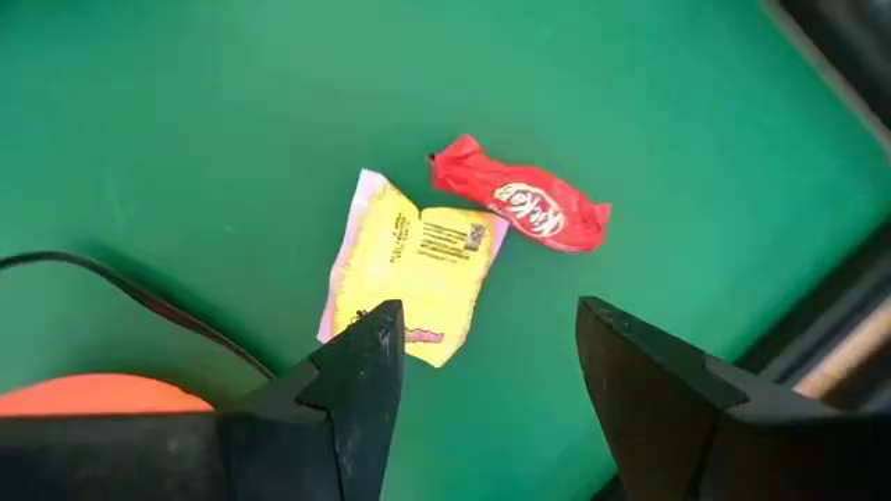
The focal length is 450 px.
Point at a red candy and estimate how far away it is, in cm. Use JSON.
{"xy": [546, 208], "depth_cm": 20.4}
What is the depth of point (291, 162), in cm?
21.5
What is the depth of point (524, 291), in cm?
23.2
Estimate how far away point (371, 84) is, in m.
0.21
